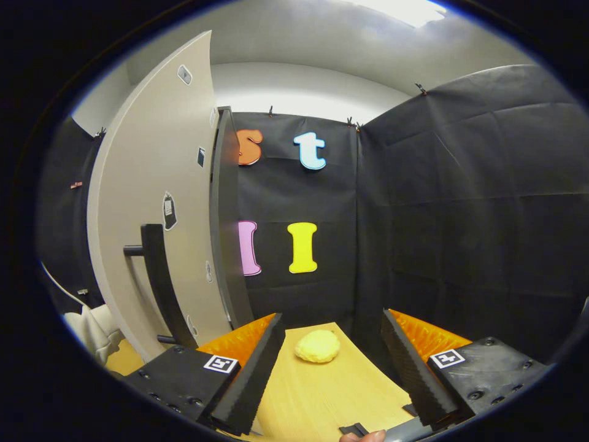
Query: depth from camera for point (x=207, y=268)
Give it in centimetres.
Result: ~36.9 centimetres
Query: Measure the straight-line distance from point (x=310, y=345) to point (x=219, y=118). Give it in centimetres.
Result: ~85.1 centimetres
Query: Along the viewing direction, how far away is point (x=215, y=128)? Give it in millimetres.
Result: ~421 millimetres
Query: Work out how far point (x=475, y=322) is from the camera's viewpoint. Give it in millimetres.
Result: ~357 millimetres
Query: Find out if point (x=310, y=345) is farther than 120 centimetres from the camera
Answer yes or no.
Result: no
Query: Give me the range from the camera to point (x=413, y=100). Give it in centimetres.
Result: ~61.7 centimetres
